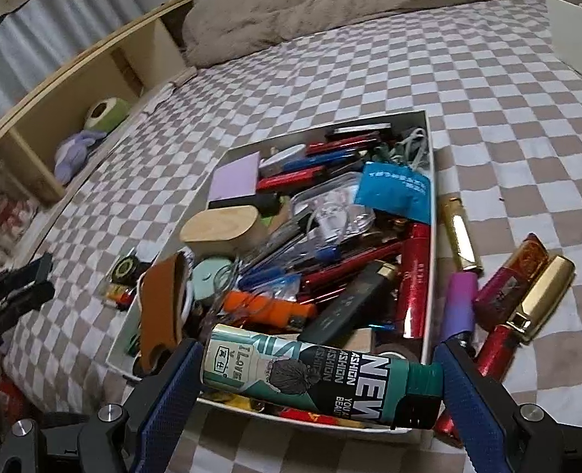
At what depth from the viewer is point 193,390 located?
9.2cm

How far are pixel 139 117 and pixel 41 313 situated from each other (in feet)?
2.292

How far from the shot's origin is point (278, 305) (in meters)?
0.235

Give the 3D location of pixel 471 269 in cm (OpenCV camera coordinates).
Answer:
(13.4, 2.4, 22.8)

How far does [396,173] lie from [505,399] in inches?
9.41

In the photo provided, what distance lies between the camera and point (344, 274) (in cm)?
24.0

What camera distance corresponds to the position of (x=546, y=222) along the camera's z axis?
224 mm

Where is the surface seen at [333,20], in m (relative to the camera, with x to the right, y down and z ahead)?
(0.114, -0.664, 0.888)

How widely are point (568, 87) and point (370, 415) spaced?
0.512 metres

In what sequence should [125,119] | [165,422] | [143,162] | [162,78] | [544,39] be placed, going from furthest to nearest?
[162,78]
[125,119]
[143,162]
[544,39]
[165,422]

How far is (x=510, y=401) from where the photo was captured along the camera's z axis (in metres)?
0.064

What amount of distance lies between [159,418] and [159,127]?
0.902 metres

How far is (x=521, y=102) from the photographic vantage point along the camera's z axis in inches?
13.54

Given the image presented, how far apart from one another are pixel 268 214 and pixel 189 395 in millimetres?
250

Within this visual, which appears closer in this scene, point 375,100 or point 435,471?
point 435,471

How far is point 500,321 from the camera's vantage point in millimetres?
188

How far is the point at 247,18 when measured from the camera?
961 mm

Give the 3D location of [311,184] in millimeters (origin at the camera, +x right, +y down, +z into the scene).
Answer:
(19, -50, 324)

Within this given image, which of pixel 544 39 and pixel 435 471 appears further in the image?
pixel 544 39

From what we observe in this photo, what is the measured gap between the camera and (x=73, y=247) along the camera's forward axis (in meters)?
0.567

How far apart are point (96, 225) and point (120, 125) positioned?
554 mm

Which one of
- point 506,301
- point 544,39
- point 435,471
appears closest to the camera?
point 435,471

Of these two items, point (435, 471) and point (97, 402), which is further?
point (97, 402)
